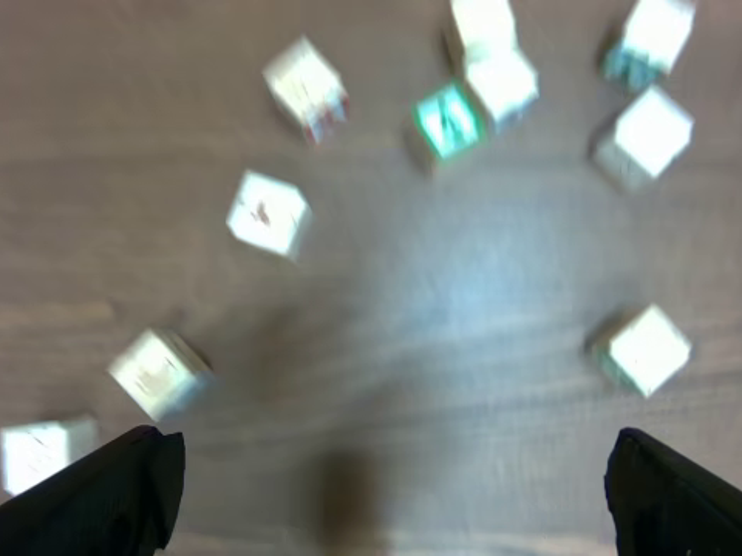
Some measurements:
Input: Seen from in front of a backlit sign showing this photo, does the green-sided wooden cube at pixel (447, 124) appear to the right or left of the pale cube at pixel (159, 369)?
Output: right
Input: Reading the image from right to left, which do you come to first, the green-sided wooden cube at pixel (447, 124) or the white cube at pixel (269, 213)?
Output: the green-sided wooden cube
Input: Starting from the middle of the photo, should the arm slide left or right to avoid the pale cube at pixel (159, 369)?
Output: right
